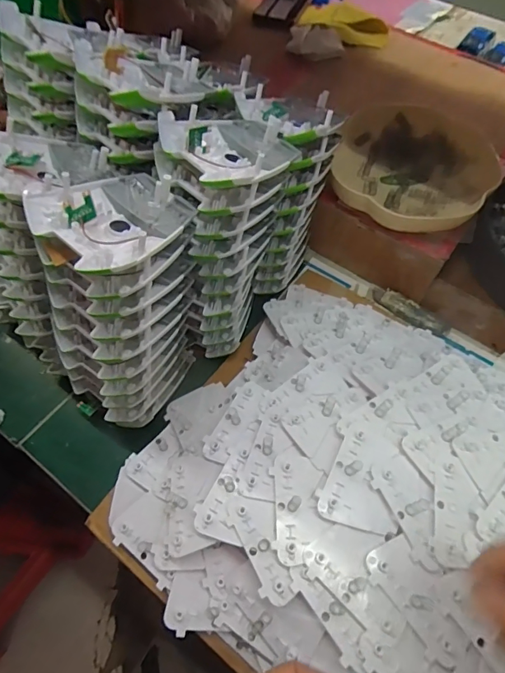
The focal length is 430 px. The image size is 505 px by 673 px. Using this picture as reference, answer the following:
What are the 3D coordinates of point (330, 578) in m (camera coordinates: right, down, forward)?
(0.059, 0.183, 0.326)

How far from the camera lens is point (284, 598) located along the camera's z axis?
0.327 m

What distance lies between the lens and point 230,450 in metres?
0.389

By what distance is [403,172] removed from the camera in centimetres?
54.4

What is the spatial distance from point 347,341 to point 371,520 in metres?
0.185

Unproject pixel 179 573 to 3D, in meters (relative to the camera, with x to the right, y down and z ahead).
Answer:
(-0.063, 0.206, 0.375)

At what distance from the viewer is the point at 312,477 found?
362mm

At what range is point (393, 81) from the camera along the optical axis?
0.682 metres

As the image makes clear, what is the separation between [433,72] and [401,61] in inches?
2.12

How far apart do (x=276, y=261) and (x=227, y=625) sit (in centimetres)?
37.3

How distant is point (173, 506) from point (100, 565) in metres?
0.821

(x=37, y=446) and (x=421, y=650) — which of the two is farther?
(x=37, y=446)

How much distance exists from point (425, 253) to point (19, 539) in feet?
2.816

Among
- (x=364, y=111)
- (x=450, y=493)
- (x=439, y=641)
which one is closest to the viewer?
(x=439, y=641)

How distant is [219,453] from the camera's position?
1.284 feet

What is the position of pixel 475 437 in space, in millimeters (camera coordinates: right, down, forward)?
(192, 87, 372)

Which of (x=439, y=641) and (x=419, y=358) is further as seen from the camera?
(x=419, y=358)

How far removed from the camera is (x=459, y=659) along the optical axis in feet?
0.979

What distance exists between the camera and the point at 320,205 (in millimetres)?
537

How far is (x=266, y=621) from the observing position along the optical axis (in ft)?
1.125

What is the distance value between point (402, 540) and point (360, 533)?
1.26 inches

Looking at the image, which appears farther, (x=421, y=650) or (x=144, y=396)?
(x=144, y=396)

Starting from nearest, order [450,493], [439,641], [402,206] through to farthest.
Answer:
[439,641], [450,493], [402,206]
